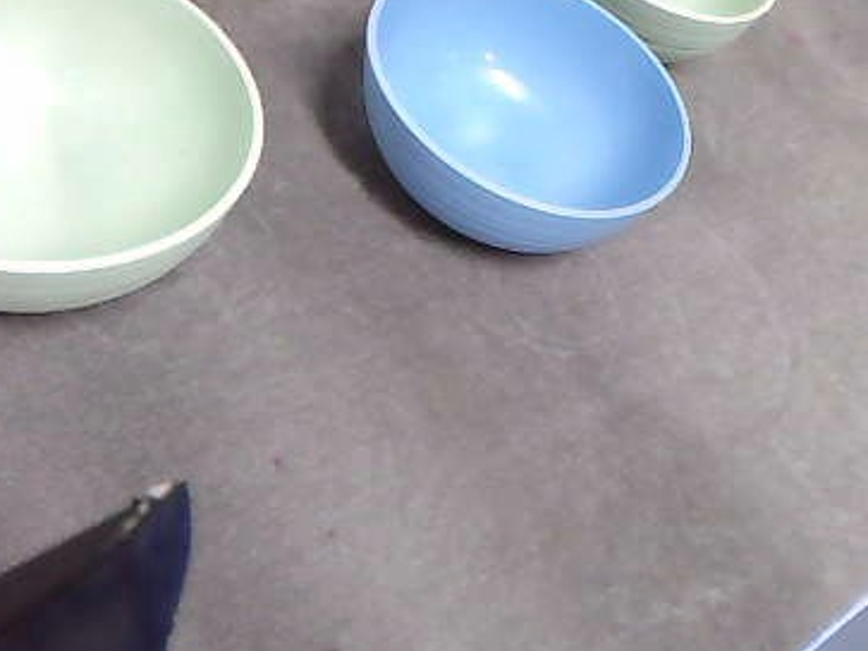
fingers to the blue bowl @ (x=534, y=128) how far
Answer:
14.4 inches
